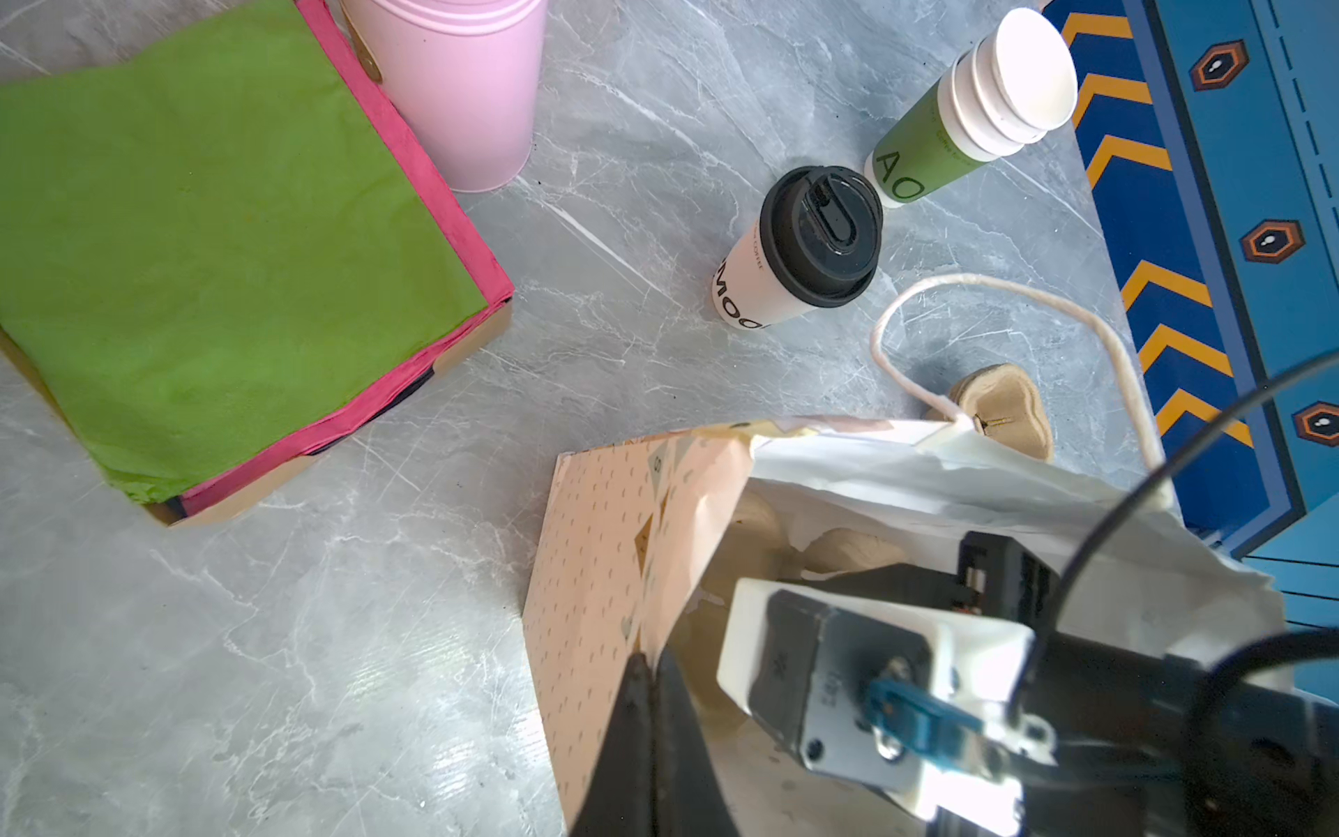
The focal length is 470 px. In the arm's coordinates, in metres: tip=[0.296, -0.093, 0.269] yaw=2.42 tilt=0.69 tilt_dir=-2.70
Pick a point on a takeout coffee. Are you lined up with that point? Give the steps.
Takeout coffee: pixel (790, 253)
Going straight down, the gripper lands at: (571, 585)
Offset right in the image ≈ 0.142 m
Offset up in the image ≈ 0.173 m
Image right, in the arm's axes = (cos(yaw), sin(yaw)) = (cos(2.42), sin(2.42)) = (-0.751, 0.661)
Image up, in the arm's axes = (-sin(yaw), cos(yaw)) = (-0.661, -0.751)
Move = offset right · image right + offset up · image up = 0.142 · (-0.751, 0.661) + 0.173 · (-0.661, -0.751) = (-0.221, -0.036) m
Target = tip + move = (0.296, -0.093) + (-0.221, -0.036) = (0.075, -0.129) m
Length of the move = √((-0.221)² + (-0.036)²) = 0.224 m
Lined up (within 0.02 m)? 0.224 ≥ 0.02, so no
